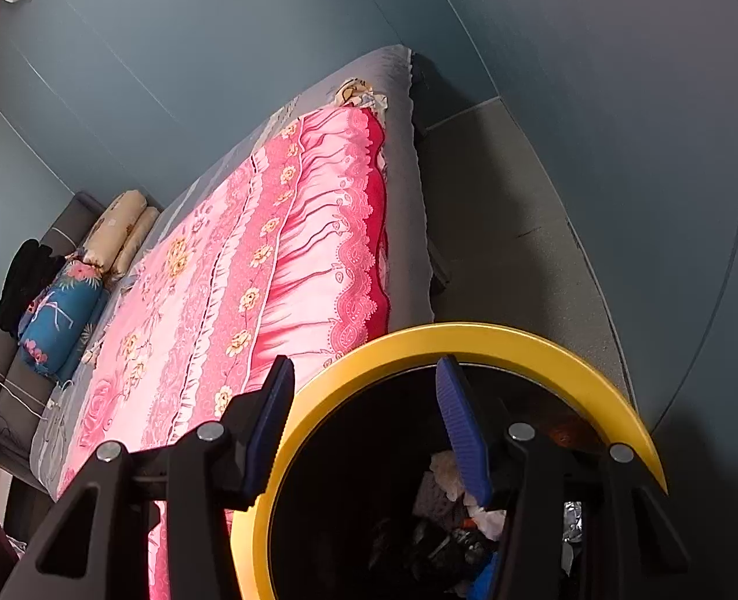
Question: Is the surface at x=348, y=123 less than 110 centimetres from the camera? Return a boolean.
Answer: true

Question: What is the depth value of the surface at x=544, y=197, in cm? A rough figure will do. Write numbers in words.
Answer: ninety-three centimetres

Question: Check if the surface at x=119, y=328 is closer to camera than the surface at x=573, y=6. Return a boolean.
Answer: false

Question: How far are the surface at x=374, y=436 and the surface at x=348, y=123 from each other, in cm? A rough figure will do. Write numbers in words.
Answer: sixty-four centimetres

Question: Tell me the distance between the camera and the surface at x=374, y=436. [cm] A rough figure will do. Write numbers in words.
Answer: twenty-seven centimetres

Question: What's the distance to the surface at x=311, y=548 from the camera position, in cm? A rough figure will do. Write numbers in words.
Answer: twenty-four centimetres

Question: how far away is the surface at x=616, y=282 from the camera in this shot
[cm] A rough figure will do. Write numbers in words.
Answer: fifty-one centimetres

